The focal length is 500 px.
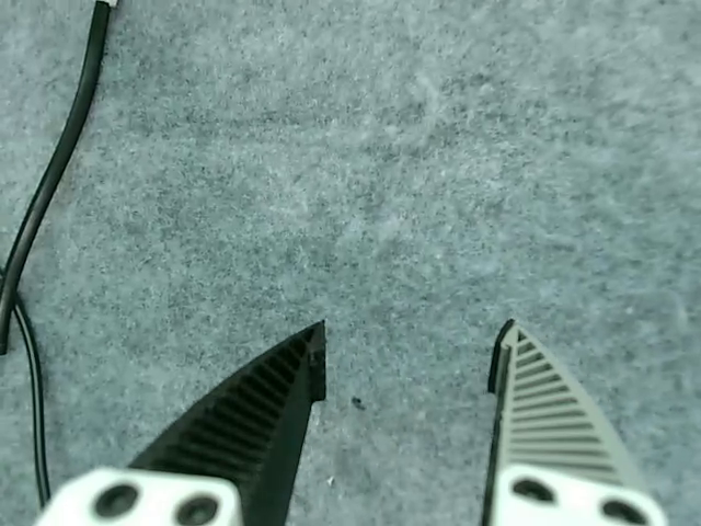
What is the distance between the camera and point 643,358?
135 mm

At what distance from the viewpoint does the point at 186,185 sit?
0.528 feet

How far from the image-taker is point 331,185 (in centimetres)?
15.2

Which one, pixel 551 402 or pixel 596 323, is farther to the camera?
pixel 596 323

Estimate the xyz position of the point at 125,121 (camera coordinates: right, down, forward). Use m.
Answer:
(-0.072, -0.045, 0.166)

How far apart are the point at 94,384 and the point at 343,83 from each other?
0.12m

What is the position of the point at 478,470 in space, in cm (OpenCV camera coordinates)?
(3.8, 6.0, 14.1)

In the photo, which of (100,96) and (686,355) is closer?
(686,355)

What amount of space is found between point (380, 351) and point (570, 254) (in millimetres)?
60

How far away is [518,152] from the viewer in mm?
143

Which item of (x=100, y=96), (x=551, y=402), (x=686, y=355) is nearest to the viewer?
(x=551, y=402)

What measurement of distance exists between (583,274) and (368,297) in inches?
2.37

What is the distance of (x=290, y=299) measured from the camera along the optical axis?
0.500 ft

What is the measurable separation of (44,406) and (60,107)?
101mm

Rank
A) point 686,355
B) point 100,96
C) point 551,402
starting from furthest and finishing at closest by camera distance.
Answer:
1. point 100,96
2. point 686,355
3. point 551,402

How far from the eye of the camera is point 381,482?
14.5 cm

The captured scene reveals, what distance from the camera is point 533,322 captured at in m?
0.14

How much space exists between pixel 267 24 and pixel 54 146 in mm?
84

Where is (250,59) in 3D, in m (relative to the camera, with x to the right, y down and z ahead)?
(-0.029, -0.063, 0.160)

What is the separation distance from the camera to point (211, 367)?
0.512 feet

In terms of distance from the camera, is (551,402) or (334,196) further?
(334,196)

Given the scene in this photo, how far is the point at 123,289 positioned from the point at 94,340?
0.02 meters

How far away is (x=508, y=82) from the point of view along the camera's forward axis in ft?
0.48
